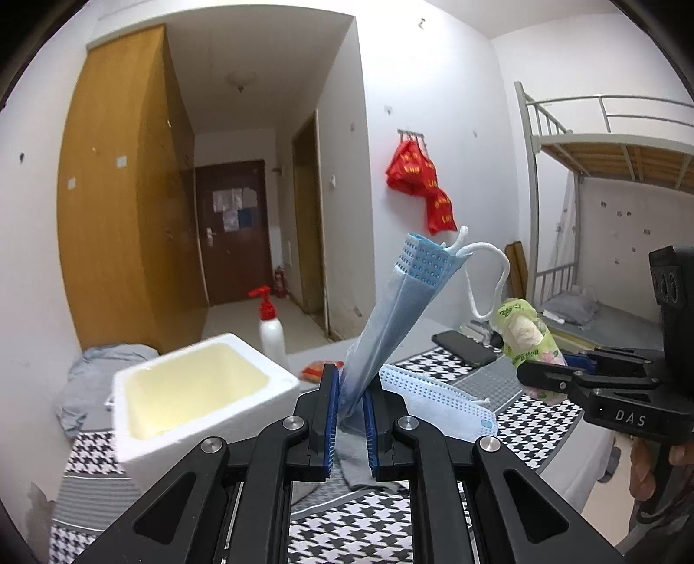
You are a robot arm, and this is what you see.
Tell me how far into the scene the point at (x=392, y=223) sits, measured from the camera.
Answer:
It's about 4.9 feet away.
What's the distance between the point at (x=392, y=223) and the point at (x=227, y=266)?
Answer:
They're about 9.4 feet apart.
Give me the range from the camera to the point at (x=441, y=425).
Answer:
It's about 0.4 feet away.
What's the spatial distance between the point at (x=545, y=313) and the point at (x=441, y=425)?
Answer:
5.3 feet
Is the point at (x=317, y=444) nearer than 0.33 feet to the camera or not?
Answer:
yes
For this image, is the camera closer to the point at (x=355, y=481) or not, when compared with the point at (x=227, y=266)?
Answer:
yes
